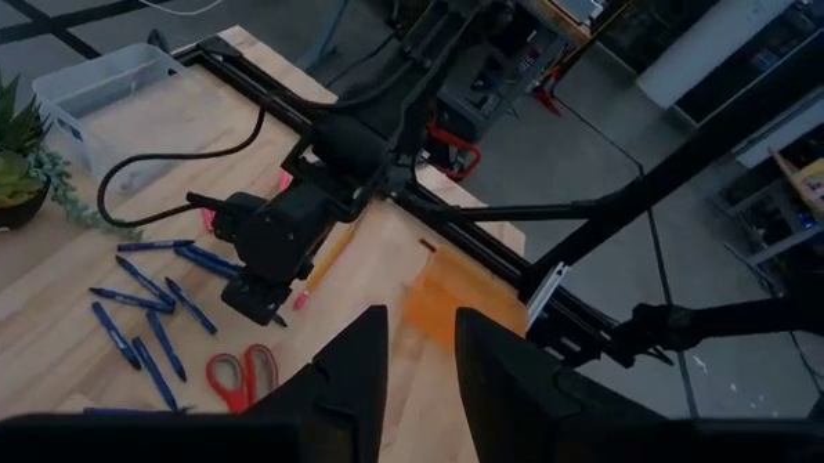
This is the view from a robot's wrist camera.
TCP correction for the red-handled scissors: Left: 0.171 meters, then down: 0.254 meters
